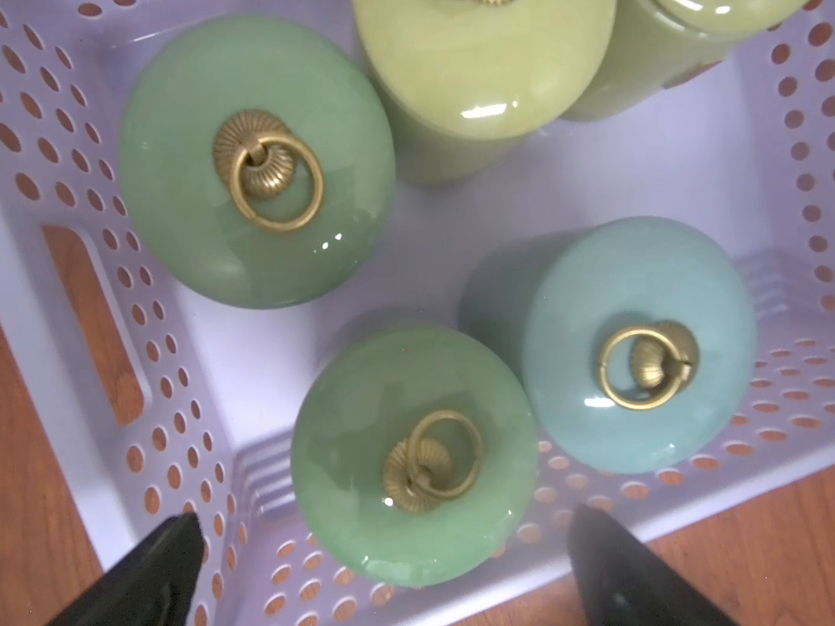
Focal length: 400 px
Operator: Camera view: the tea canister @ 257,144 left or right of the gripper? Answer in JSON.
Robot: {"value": "left"}
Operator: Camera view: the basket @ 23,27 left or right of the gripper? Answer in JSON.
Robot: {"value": "left"}
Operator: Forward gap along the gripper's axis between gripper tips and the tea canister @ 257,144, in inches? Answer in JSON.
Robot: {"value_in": 1.9}
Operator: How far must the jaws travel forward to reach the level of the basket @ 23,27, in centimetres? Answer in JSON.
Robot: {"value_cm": 11.7}
